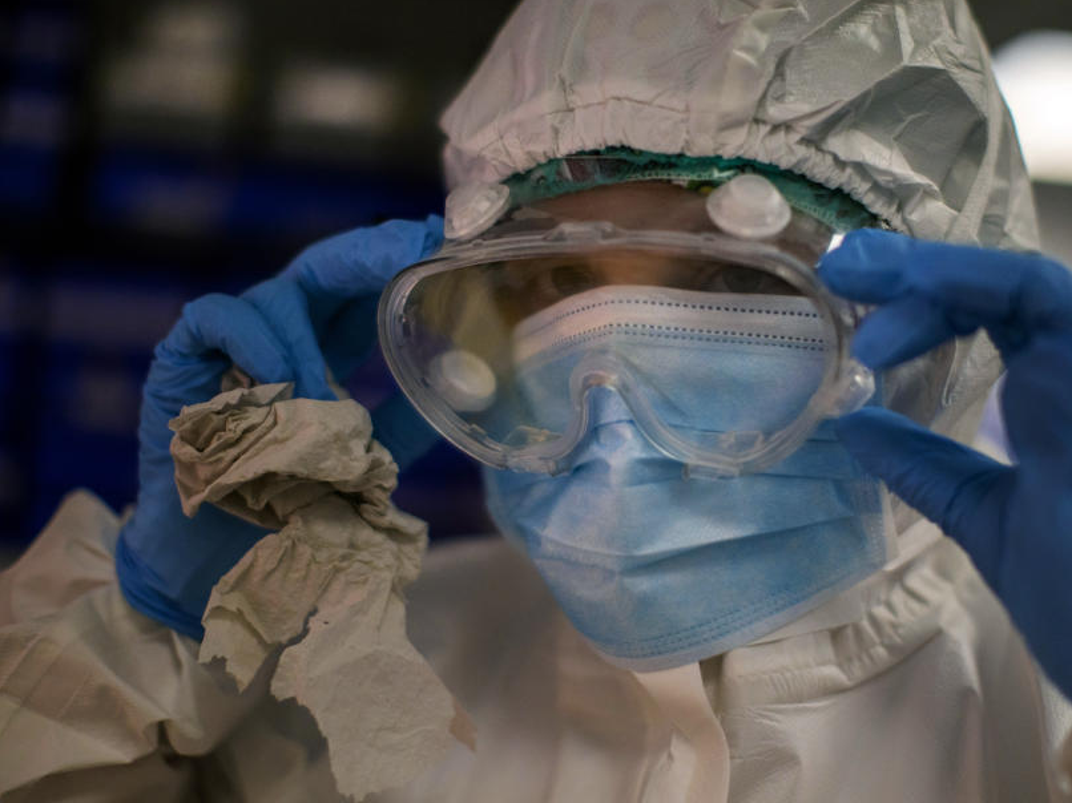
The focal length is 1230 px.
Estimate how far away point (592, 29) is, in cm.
47.6
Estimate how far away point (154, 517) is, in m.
0.495
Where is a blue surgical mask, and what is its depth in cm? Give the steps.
Pixel: (689, 533)
Opposite edges: (510, 537), (889, 529)
Apparent size = √((889 - 510)² + (537 - 529)²) = 379 px
Physical size ≈ 14.1 cm
Depth = focal length · physical size / apparent size = 1230 · 14.1 / 379 = 45.8 cm
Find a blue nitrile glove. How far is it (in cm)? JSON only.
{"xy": [1067, 446], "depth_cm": 36.3}
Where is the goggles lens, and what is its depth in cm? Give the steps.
Pixel: (624, 344)
Opposite edges: (385, 341), (867, 376)
Apparent size = √((867 - 385)² + (376 - 341)²) = 483 px
Physical size ≈ 18.1 cm
Depth = focal length · physical size / apparent size = 1230 · 18.1 / 483 = 46.1 cm
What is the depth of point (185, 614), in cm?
50.8
